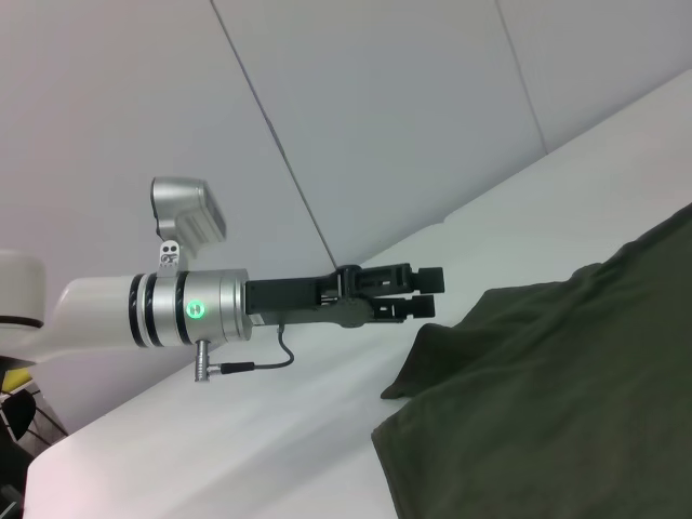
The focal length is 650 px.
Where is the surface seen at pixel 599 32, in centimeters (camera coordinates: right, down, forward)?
(38.3, -35.6, 102.8)

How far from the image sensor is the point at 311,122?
85.9cm

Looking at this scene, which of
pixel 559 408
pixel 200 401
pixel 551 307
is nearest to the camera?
pixel 559 408

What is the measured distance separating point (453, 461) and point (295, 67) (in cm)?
57.8

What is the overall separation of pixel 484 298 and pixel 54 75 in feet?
1.712

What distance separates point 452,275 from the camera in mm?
710

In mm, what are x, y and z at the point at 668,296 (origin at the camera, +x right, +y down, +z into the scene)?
(232, 26, 485)

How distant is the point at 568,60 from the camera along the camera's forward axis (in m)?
1.015

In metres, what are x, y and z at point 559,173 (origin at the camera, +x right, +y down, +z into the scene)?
(0.276, -0.118, 0.880)

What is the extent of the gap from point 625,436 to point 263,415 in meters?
0.329

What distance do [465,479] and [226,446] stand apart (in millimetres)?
257

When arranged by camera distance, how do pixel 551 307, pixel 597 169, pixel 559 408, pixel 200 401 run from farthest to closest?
pixel 597 169, pixel 200 401, pixel 551 307, pixel 559 408

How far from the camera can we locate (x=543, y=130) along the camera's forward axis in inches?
40.04

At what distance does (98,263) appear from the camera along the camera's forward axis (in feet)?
2.566

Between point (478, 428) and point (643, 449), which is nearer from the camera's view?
point (643, 449)

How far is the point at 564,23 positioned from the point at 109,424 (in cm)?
84.7

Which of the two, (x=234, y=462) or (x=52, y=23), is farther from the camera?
(x=52, y=23)

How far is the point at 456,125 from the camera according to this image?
3.126 feet

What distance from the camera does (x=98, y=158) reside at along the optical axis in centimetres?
76.0

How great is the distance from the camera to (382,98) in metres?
0.895

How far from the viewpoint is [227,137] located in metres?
0.816

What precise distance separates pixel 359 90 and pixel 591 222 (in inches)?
14.33

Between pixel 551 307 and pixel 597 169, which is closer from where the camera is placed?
pixel 551 307
